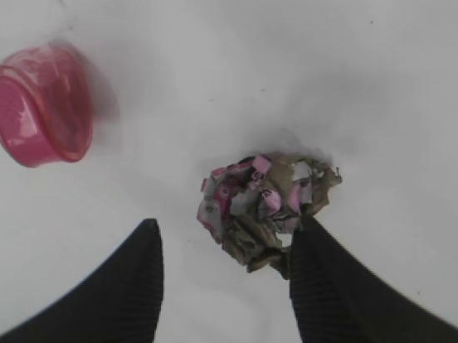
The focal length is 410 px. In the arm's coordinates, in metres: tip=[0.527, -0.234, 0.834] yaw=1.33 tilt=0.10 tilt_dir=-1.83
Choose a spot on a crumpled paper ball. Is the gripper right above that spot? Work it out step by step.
Crumpled paper ball: pixel (264, 201)
Going straight down, the gripper lands at: (230, 178)
Offset right in the image ~ 0.012 m
Offset up in the image ~ -0.008 m
Image right, in the arm's axes = (cos(yaw), sin(yaw)) = (cos(1.33), sin(1.33)) = (0.238, 0.971)
Image up, in the arm's axes = (-sin(yaw), cos(yaw)) = (-0.971, 0.238)
Move = offset right * image right + offset up * image up = 0.012 * (0.238, 0.971) + (-0.008) * (-0.971, 0.238) = (0.011, 0.010) m
New position = tip + move = (0.527, -0.234) + (0.011, 0.010) = (0.538, -0.224) m
Length of the move = sqrt(0.011**2 + 0.010**2) = 0.015 m
Lined up (within 0.02 m)? 0.015 < 0.02, so yes
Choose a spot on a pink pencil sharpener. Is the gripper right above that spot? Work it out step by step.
Pink pencil sharpener: pixel (38, 113)
Going straight down, the gripper lands at: (230, 178)
Offset right in the image ~ -0.058 m
Offset up in the image ~ 0.030 m
Image right, in the arm's axes = (cos(yaw), sin(yaw)) = (cos(1.33), sin(1.33)) = (0.238, 0.971)
Image up, in the arm's axes = (-sin(yaw), cos(yaw)) = (-0.971, 0.238)
Move = offset right * image right + offset up * image up = -0.058 * (0.238, 0.971) + 0.030 * (-0.971, 0.238) = (-0.043, -0.049) m
New position = tip + move = (0.527, -0.234) + (-0.043, -0.049) = (0.484, -0.283) m
Length of the move = sqrt((-0.043)**2 + (-0.049)**2) = 0.065 m
Lined up (within 0.02 m)? 0.065 >= 0.02, so no
